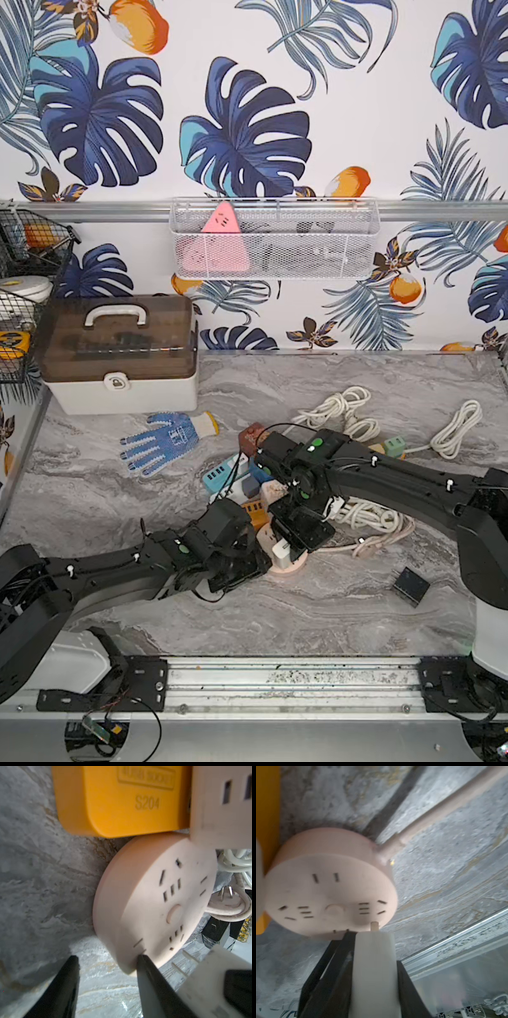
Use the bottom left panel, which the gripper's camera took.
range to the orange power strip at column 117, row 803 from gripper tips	9.0 cm.
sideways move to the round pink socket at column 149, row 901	Right: 2.2 cm.
